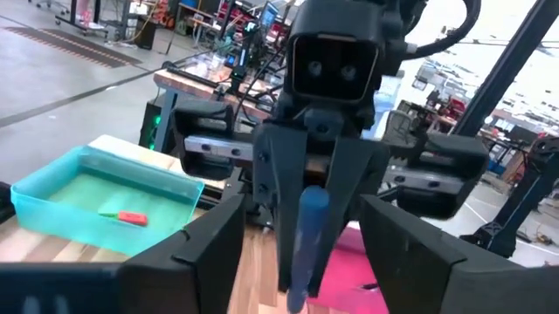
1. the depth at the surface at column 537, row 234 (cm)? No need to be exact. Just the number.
415
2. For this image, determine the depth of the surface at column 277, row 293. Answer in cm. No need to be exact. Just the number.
50
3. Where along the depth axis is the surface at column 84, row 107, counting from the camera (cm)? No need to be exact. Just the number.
275
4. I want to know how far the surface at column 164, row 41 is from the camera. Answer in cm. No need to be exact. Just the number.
516
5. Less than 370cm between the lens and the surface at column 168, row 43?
no
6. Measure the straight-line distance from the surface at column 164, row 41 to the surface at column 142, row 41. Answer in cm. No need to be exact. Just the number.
37
